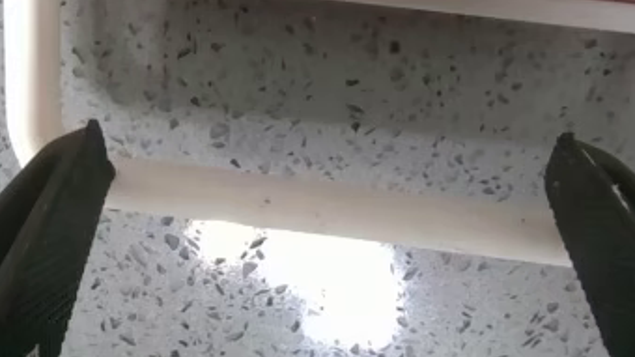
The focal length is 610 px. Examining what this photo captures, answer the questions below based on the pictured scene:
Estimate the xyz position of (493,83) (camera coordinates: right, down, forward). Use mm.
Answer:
(47, -25, 165)

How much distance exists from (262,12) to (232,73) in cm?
1.8

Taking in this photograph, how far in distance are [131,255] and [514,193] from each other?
112 mm

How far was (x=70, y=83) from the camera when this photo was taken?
16.5cm

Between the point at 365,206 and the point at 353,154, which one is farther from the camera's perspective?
the point at 353,154

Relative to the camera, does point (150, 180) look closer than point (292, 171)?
Yes

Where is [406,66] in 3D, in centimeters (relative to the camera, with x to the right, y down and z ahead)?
(2.3, -3.0, 16.3)

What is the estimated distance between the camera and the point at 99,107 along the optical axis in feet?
0.547

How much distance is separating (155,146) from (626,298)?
123 millimetres

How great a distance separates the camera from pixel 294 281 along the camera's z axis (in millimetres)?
181

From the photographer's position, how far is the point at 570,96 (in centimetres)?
16.5

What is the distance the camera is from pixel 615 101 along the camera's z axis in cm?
16.6

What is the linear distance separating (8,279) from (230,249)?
105 millimetres

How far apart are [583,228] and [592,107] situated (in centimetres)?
7.2

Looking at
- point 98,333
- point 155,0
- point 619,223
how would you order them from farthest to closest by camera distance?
point 98,333, point 155,0, point 619,223

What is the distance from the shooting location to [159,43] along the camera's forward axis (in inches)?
6.38

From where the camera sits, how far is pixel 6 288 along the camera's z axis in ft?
0.239

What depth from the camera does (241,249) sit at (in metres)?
0.178

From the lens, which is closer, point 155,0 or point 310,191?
point 310,191

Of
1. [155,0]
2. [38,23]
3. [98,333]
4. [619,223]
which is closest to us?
[619,223]

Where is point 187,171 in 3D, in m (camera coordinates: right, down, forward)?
(-0.029, -0.002, 0.134)

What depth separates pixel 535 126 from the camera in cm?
16.8
